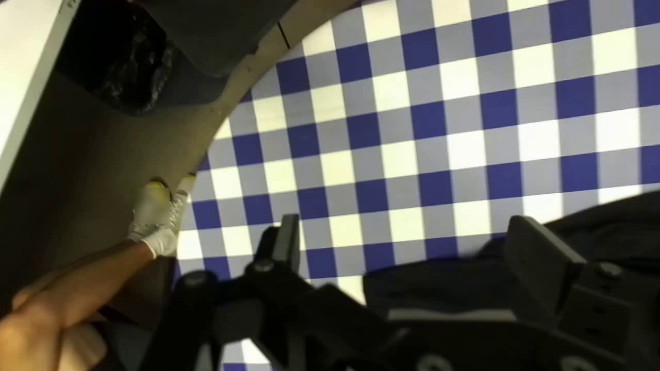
When you look at this photo, can you tell me which of the two, the checkered cloth at (412, 108) or the surface at (477, 325), is positioned farther away from the camera that took it?
the checkered cloth at (412, 108)
If I'm looking through this camera, how far away is the shirt at (439, 283)? Roughly is fine.
roughly 0.49m
Which has the larger distance to the camera, the surface at (280, 218) or the surface at (580, 70)?
the surface at (280, 218)
